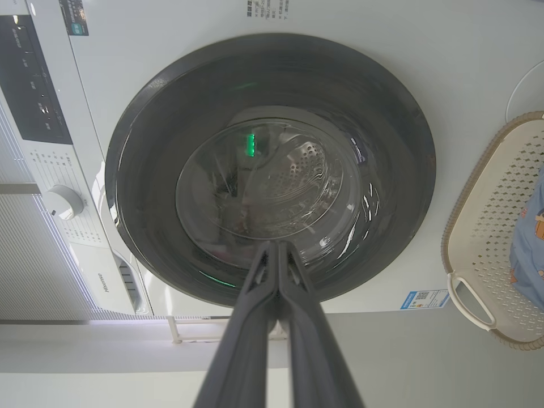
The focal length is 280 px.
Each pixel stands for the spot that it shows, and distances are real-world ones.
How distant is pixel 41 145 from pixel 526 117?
2.134 ft

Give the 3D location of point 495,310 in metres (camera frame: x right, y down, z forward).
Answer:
(0.344, 0.163, 0.414)

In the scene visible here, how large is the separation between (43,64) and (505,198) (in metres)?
0.69

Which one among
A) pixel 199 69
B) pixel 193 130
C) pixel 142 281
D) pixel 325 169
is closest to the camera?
pixel 199 69

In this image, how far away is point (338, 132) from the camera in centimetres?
38.6

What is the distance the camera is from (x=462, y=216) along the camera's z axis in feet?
1.57

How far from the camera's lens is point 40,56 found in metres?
0.33

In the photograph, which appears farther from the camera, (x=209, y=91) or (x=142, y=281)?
(x=142, y=281)

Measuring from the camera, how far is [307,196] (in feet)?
1.60

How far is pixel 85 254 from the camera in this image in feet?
1.64

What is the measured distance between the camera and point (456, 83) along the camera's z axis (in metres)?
0.37

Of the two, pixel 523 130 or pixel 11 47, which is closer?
pixel 11 47

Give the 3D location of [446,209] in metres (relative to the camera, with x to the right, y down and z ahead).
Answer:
(0.301, 0.010, 0.484)

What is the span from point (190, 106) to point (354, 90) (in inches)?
7.42

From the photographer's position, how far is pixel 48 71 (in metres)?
0.34

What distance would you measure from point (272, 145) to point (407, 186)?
0.21 metres

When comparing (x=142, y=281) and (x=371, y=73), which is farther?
(x=142, y=281)

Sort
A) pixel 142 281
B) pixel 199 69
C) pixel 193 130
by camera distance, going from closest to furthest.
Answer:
pixel 199 69, pixel 193 130, pixel 142 281

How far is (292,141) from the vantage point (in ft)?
1.39

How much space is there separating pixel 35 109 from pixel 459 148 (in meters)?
0.59

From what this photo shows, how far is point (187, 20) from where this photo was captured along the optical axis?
0.32 metres

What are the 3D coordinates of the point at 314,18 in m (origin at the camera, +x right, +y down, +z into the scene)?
(0.046, -0.207, 0.325)

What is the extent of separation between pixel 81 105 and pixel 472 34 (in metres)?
0.49
